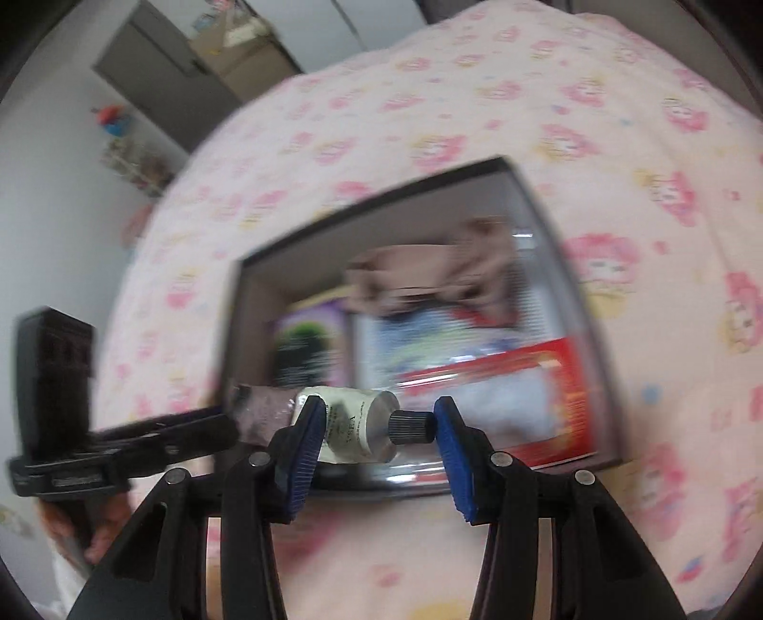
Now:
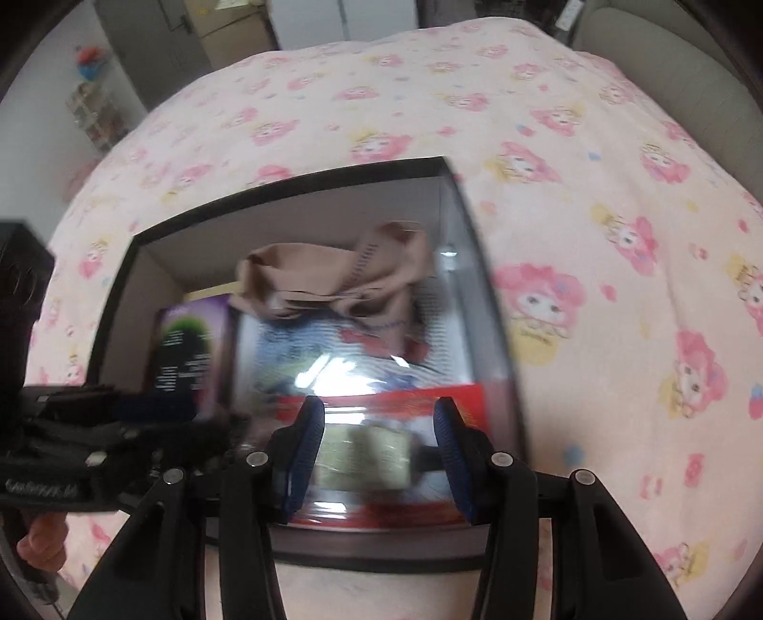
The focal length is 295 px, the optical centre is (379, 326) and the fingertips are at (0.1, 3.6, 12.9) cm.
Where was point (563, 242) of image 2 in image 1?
[615, 210]
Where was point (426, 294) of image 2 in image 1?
[514, 270]
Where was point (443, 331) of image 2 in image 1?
[534, 299]
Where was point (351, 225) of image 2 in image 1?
[435, 223]
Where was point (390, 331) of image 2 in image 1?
[494, 306]
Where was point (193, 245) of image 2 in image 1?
[295, 261]
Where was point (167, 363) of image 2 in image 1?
[285, 365]
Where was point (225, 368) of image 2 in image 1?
[348, 359]
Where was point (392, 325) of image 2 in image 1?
[495, 301]
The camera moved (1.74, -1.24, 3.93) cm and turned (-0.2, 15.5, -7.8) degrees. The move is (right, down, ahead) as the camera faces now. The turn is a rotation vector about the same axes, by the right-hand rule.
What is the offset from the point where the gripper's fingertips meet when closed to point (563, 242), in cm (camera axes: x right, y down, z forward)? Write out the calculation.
In image 1: (615, 210)
Lens distortion: too large to triangulate
Estimated depth: about 22.6 cm
Right of the camera: about 17.0 cm
Down from the camera: about -7.8 cm
From the fingertips = (right, down, depth) - fingertips = (17.0, -7.8, 22.6) - (0.1, 3.6, 12.9) = (16.9, -11.4, 9.7) cm
Between the fingers? no
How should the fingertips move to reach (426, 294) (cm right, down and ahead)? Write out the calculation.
In image 1: (514, 270)
Lens distortion: small
With the camera's turn undone = (514, 270) rotated by (0.2, -15.5, 7.8) degrees = (432, 286)
Parallax in y = 286 - 294 = -8 px, too small to triangulate
Estimated depth: about 19.0 cm
Right of the camera = (x - centre x) * depth / focal length = (426 - 379) * 19.0 / 295 = 3.0 cm
Down from the camera = (y - centre y) * depth / focal length = (294 - 326) * 19.0 / 295 = -2.1 cm
From the fingertips = (right, down, depth) - fingertips = (3.0, -2.1, 19.0) - (0.1, 3.6, 12.9) = (2.9, -5.7, 6.1) cm
Between the fingers? no
